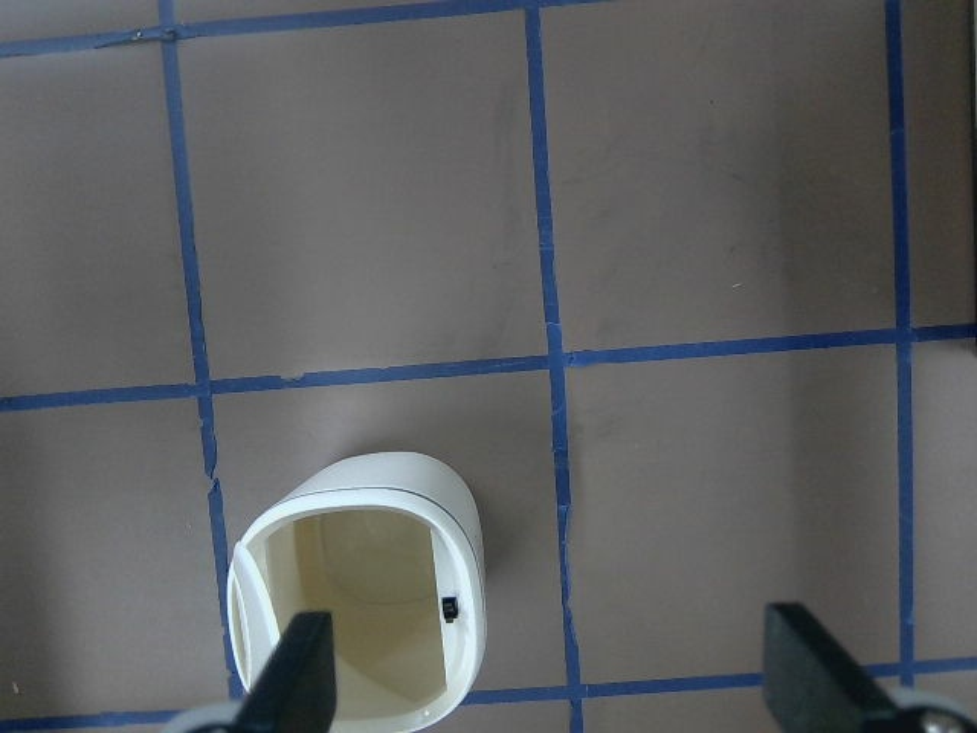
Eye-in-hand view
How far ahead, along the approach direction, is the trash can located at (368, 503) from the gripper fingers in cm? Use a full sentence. Projected onto the approach axis, the distance from the fingertips to the trash can comes to 20 cm.
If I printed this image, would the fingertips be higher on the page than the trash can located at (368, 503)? No.
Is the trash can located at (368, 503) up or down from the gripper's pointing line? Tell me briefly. Move the gripper down.
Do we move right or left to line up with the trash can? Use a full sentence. From the hand's current position, the trash can is to the left.
